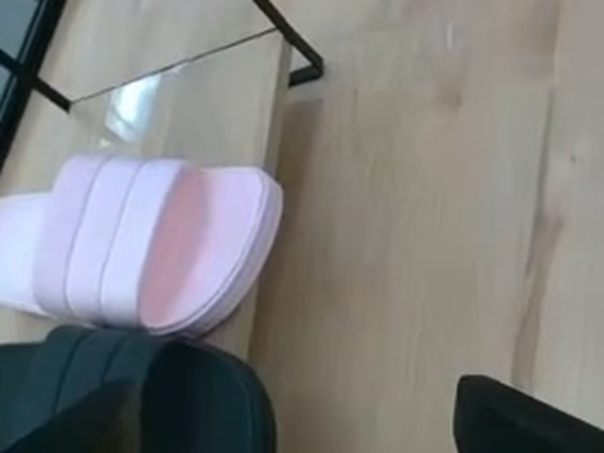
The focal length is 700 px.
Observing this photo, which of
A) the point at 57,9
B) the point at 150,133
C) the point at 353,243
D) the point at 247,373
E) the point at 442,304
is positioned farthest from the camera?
the point at 57,9

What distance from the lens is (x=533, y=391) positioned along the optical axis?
31.6 centimetres

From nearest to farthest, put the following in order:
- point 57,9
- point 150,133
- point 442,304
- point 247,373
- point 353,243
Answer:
1. point 247,373
2. point 442,304
3. point 353,243
4. point 150,133
5. point 57,9

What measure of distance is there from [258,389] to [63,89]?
0.441m

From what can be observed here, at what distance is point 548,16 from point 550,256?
0.465ft

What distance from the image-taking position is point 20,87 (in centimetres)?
66.4

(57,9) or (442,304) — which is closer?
(442,304)

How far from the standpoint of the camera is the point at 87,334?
0.336 m

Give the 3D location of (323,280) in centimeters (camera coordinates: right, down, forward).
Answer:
(1.1, 3.1, 40.1)

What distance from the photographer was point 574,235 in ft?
1.111

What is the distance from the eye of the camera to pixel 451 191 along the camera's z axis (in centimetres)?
38.4

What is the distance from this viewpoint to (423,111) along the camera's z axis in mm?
417

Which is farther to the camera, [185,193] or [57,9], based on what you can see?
[57,9]

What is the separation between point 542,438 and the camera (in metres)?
0.082

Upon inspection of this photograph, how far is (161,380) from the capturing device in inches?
12.46

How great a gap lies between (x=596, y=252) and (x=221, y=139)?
0.704ft

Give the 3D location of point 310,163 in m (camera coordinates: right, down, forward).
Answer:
(0.004, -0.039, 0.445)

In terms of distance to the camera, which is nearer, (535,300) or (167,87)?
(535,300)

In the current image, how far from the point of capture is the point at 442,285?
362 mm

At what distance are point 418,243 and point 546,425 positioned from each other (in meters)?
0.296

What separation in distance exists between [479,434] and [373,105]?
357mm

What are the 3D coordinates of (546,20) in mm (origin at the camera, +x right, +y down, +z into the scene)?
(130, -110, 400)

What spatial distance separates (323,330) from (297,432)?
0.057 meters
